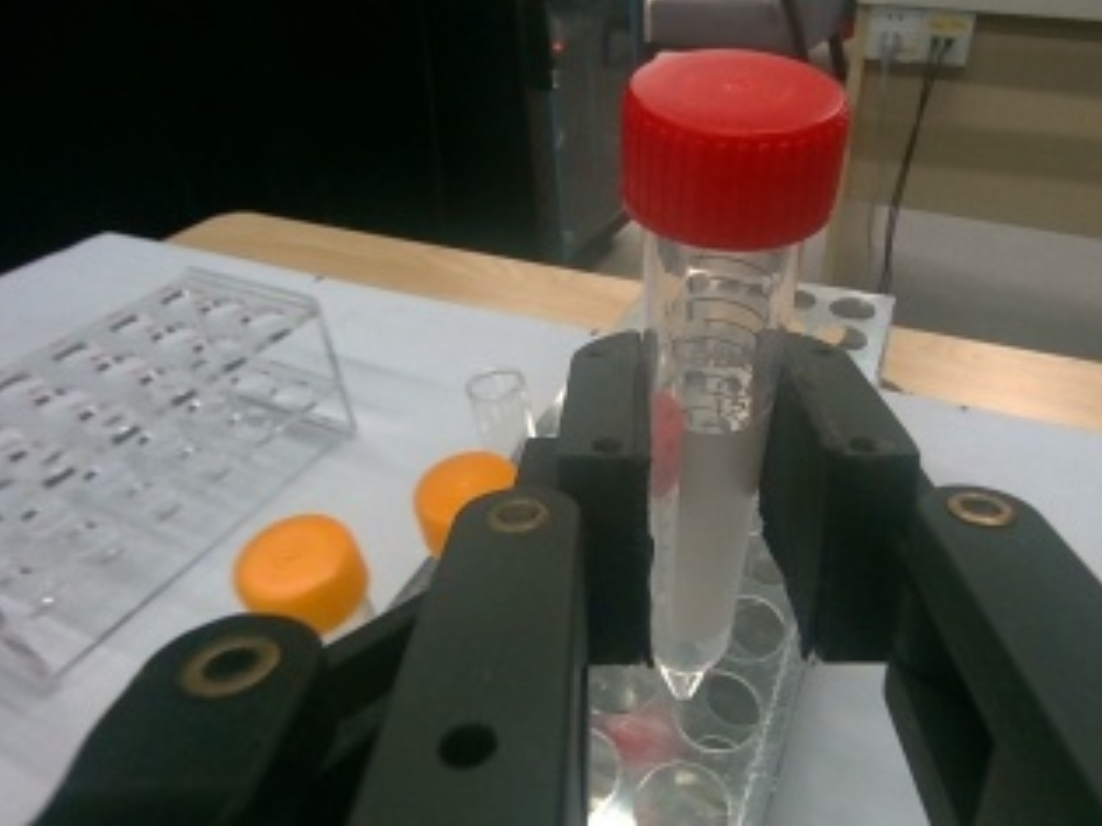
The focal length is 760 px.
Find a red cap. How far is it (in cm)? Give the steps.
Position in the image: (736, 113)
Edge pixels: (624, 150), (841, 150)
Span in pixels = 841 − 624 = 217 px
True span ≈ 1.8 cm
Distance from the camera = focal length × true span / span in pixels = 760 × 1.8 / 217 = 6.3 cm
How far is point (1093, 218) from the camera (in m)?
1.339
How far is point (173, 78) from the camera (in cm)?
107.2
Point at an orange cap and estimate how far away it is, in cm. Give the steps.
Position in the image: (299, 568)
Edge pixels: (244, 549), (364, 587)
Span in pixels = √((364 − 244)² + (587 − 549)²) = 126 px
True span ≈ 2.2 cm
Distance from the camera = focal length × true span / span in pixels = 760 × 2.2 / 126 = 13.3 cm
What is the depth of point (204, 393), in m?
0.277
